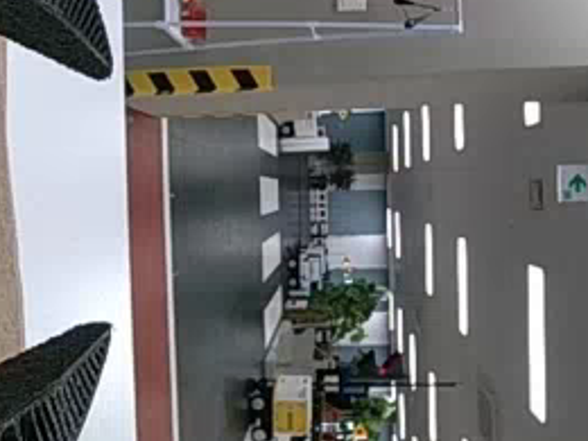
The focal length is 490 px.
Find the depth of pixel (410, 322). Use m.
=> 8.59 metres.
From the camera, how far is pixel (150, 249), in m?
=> 2.96 metres.
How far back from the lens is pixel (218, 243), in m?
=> 4.57 metres.
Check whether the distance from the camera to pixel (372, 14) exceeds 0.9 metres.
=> Yes.
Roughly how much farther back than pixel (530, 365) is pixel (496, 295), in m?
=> 1.01 metres.
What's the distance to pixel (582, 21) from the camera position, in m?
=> 1.97 metres.
